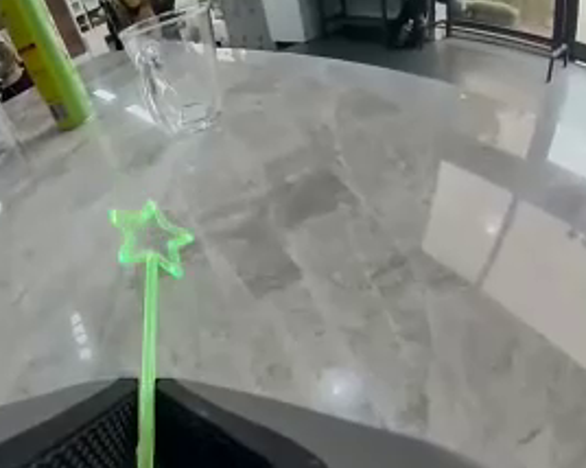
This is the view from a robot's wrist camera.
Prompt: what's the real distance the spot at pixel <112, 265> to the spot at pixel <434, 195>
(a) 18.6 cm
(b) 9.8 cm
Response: (a)

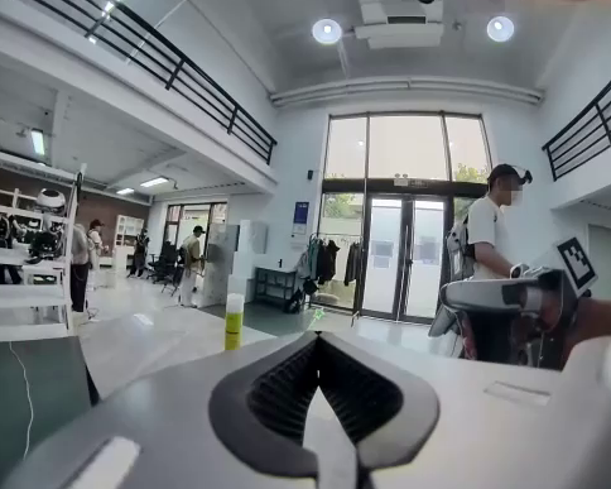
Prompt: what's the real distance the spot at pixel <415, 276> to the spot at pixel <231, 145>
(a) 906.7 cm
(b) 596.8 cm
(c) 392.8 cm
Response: (c)

